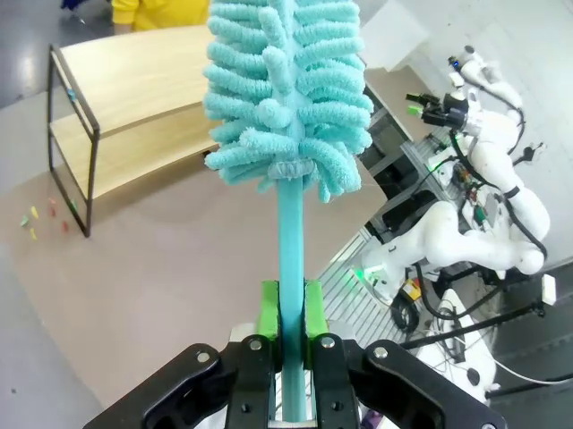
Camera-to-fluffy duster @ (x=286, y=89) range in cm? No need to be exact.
11 cm
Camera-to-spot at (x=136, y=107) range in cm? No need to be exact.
41 cm
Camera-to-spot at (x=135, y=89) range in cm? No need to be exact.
43 cm
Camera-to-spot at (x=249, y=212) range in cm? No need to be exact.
88 cm
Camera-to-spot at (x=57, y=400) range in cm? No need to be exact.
97 cm
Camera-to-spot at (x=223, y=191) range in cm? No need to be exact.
86 cm
